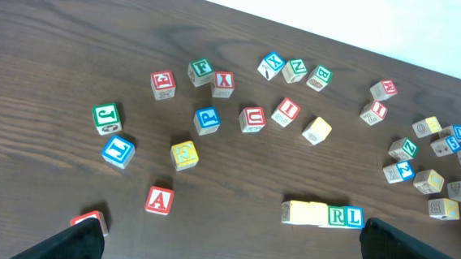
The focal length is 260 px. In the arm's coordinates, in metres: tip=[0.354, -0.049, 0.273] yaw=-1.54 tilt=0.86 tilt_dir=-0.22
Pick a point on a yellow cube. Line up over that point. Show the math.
Yellow cube: pixel (183, 154)
Where the gripper would land: (169, 238)
Gap right in the picture ≈ 0.008 m
Gap up in the picture ≈ 0.107 m
Picture right, in the arm's axes = (cos(yaw), sin(yaw)) = (cos(-1.54), sin(-1.54)) = (0.031, -1.000)
Picture up, in the arm's axes = (-sin(yaw), cos(yaw)) = (1.000, 0.031)
Move = gap right × picture right + gap up × picture up = 0.008 × (0.031, -1.000) + 0.107 × (1.000, 0.031) = (0.107, -0.005) m
New position = tip + move = (0.354, -0.049) + (0.107, -0.005) = (0.461, -0.054) m
Distance to move = √(0.107² + (-0.005)²) = 0.107 m
Lined up before the move (within 0.02 m)? 0.107 ≥ 0.02, so no
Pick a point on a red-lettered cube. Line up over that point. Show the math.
Red-lettered cube: pixel (160, 197)
Where the gripper would land: (169, 238)
Gap right in the picture ≈ -0.018 m
Gap up in the picture ≈ 0.049 m
Picture right, in the arm's axes = (cos(yaw), sin(yaw)) = (cos(-1.54), sin(-1.54)) = (0.031, -1.000)
Picture up, in the arm's axes = (-sin(yaw), cos(yaw)) = (1.000, 0.031)
Move = gap right × picture right + gap up × picture up = -0.018 × (0.031, -1.000) + 0.049 × (1.000, 0.031) = (0.048, 0.020) m
New position = tip + move = (0.354, -0.049) + (0.048, 0.020) = (0.402, -0.029) m
Distance to move = √(0.048² + 0.020²) = 0.052 m
Lined up before the move (within 0.02 m)? 0.052 ≥ 0.02, so no
